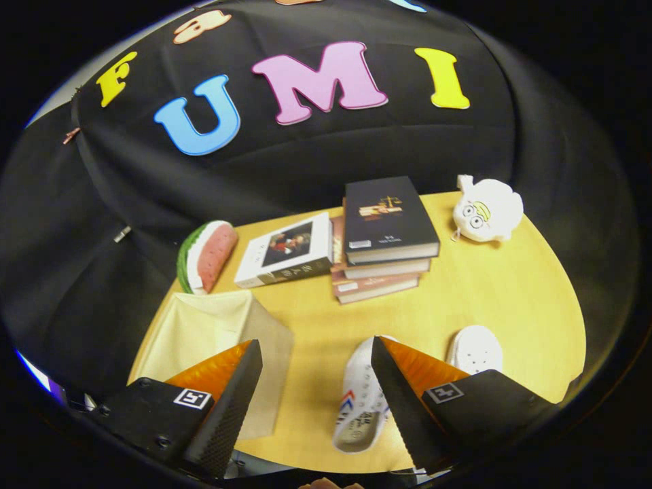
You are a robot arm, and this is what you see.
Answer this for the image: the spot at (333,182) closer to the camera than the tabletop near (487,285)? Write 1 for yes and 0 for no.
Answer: 0
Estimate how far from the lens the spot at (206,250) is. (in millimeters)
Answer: Its depth is about 560 mm.
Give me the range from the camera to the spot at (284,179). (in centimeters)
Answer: Roughly 76 cm from the viewpoint.
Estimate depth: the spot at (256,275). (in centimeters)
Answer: 50 cm from the camera.
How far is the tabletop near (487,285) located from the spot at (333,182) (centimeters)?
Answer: It comes to 61 cm.
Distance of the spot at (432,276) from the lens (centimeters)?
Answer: Its depth is about 42 cm.
